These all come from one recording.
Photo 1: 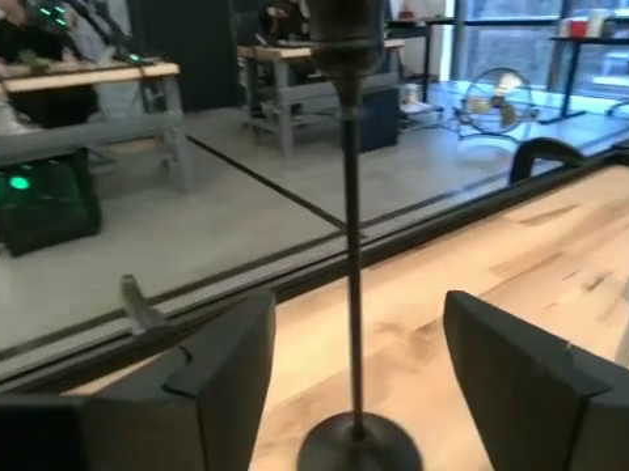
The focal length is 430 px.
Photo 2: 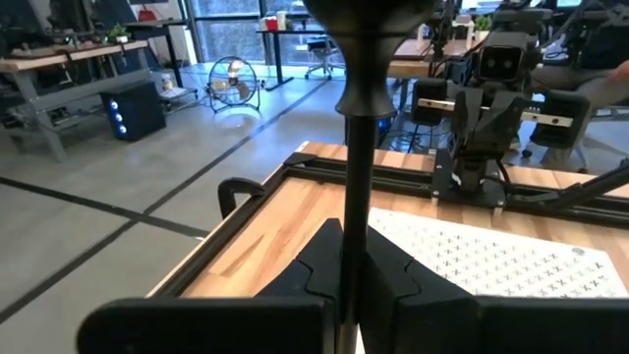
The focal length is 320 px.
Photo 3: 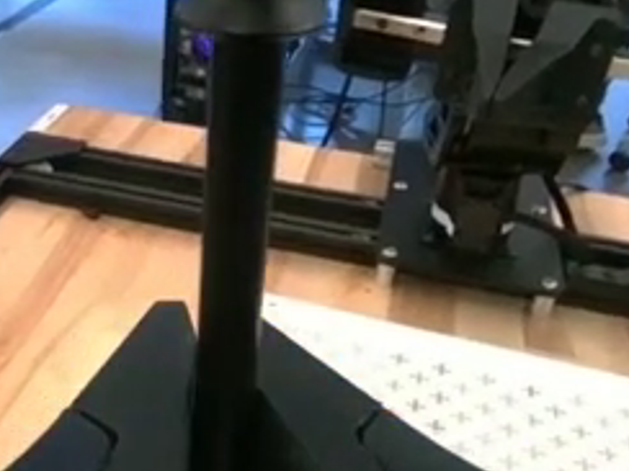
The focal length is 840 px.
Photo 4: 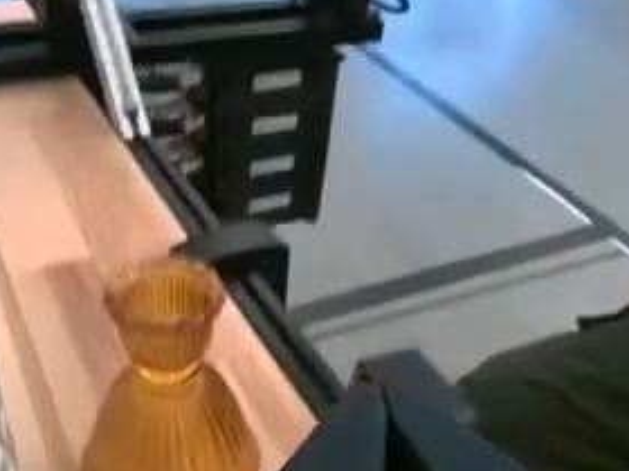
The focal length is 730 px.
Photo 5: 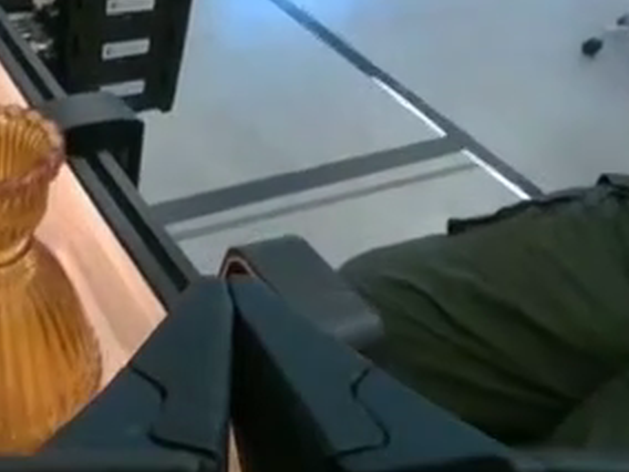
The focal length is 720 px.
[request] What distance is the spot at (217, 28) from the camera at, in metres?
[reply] ~2.51 metres
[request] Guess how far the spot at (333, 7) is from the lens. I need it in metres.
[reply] ~2.83 metres
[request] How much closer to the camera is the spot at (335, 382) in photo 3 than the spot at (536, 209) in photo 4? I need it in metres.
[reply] 2.18 metres
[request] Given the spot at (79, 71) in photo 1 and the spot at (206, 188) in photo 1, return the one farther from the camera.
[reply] The spot at (206, 188) in photo 1
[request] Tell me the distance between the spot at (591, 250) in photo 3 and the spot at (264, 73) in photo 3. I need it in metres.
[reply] ~0.65 metres
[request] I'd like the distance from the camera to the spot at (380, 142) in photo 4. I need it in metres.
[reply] ~2.56 metres
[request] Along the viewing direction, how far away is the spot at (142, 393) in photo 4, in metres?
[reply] ~0.27 metres
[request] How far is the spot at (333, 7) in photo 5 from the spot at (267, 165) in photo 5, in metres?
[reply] ~1.16 metres
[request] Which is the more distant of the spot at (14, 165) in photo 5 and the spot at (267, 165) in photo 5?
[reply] The spot at (267, 165) in photo 5
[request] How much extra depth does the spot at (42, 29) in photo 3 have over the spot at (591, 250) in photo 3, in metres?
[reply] ~3.10 metres
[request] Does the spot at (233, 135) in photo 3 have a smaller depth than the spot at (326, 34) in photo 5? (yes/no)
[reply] Yes
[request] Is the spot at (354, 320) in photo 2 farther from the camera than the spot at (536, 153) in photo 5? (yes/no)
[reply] No
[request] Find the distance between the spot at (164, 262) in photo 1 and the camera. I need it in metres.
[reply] ~2.30 metres
